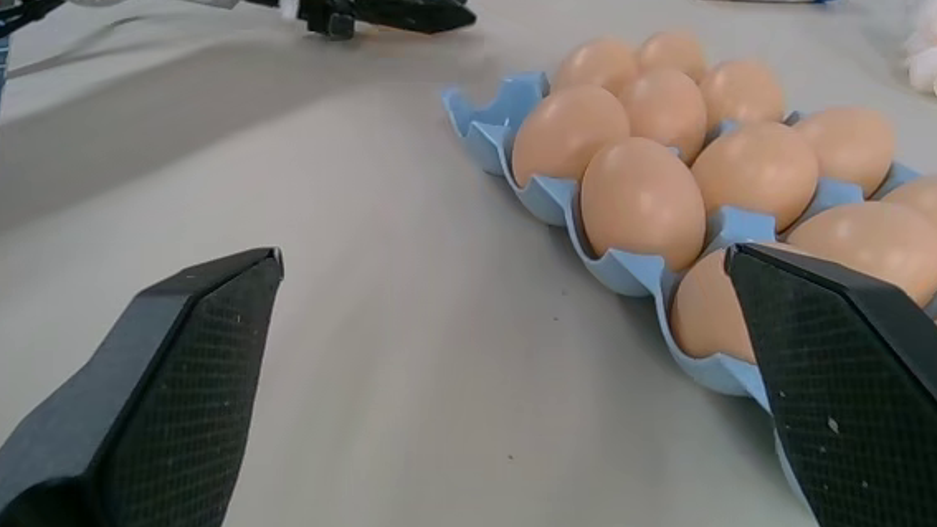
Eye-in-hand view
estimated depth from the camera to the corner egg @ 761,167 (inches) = 9
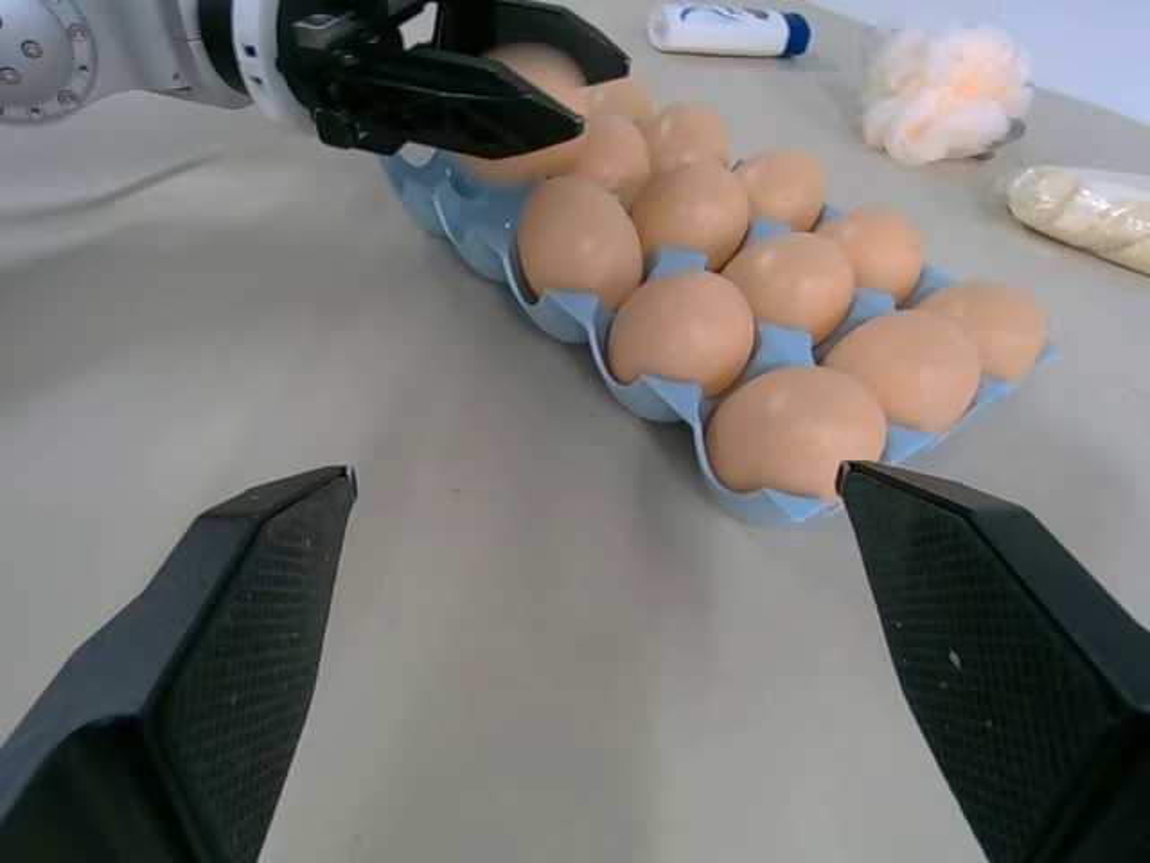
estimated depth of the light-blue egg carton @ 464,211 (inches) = 11
